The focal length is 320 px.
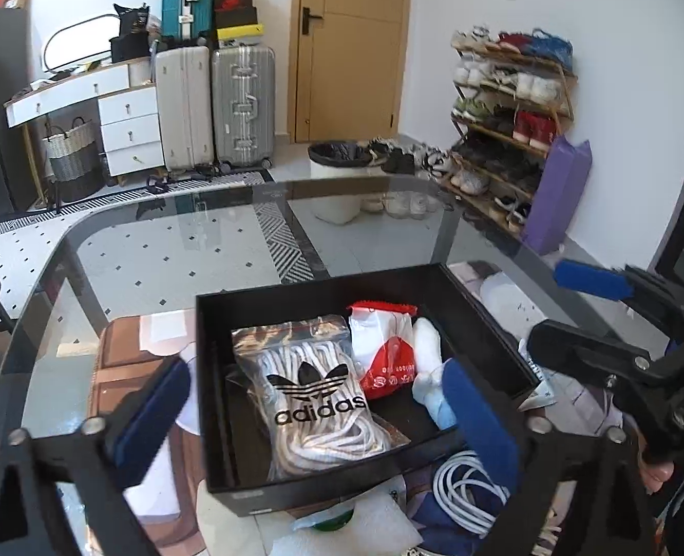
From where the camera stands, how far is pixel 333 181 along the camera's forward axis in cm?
55.7

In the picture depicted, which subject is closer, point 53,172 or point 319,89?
point 53,172

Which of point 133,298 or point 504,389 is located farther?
point 133,298

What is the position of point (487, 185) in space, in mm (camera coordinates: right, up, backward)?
(864, 535, -1667)

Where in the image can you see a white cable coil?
(468, 481)

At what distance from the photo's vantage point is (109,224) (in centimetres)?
37.7

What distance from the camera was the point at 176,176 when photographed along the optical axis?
1567mm

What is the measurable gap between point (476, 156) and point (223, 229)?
1585 mm

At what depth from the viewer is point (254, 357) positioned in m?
0.183

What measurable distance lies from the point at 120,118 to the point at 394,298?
1.785 metres

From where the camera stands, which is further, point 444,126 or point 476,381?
point 444,126

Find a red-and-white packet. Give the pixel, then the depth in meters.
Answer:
(383, 353), 0.195 meters

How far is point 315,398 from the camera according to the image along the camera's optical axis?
15.1 cm

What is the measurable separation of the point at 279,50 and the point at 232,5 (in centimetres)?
57.9

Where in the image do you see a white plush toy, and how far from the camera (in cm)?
(426, 363), 21.0 cm

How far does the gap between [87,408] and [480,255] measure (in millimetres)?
461

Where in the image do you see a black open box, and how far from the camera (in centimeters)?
[478, 311], 19.4 centimeters

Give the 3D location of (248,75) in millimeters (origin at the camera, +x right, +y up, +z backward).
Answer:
(-475, 1064, -1361)

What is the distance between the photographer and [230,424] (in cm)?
17.6

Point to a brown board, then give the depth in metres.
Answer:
(124, 363), 0.203 metres

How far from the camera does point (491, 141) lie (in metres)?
1.539

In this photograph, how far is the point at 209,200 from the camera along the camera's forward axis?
0.462 meters
